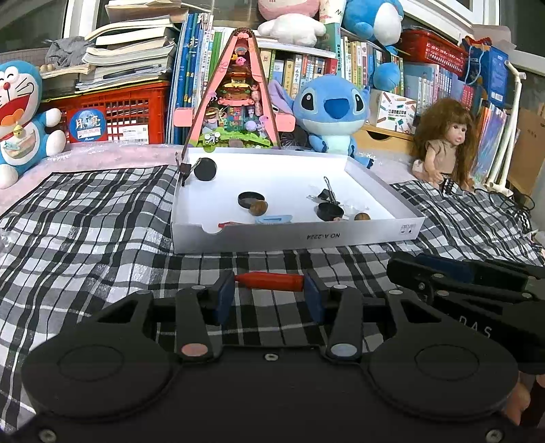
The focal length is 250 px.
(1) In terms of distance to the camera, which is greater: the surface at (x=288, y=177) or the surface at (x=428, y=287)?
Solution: surface at (x=288, y=177)
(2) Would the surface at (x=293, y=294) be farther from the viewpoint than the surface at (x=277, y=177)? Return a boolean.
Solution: False
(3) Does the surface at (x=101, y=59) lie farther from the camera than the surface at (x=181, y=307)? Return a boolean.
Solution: True
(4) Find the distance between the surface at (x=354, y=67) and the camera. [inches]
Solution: 21.5
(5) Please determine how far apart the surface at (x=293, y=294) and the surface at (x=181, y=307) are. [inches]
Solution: 5.5
